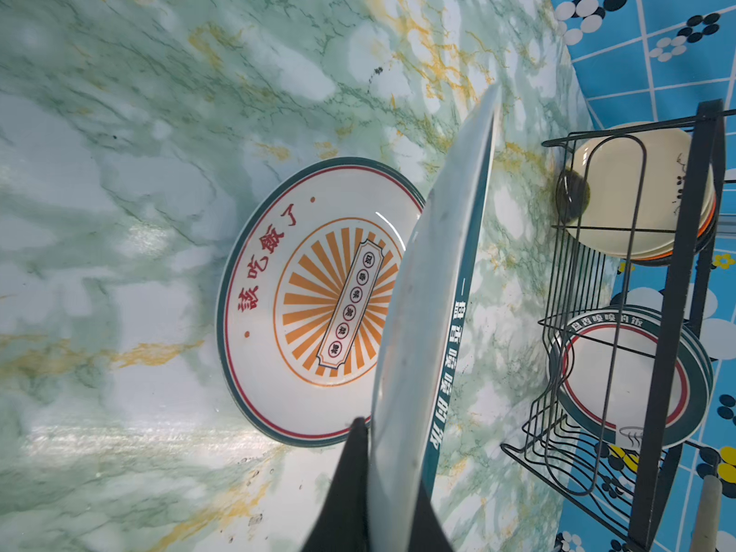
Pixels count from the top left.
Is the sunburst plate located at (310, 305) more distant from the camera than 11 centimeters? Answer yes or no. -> Yes
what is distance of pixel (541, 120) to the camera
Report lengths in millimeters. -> 385 millimeters
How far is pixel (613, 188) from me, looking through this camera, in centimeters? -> 39.3 centimeters
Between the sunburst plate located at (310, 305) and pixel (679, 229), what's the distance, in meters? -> 0.343 meters
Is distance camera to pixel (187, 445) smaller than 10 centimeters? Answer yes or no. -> No
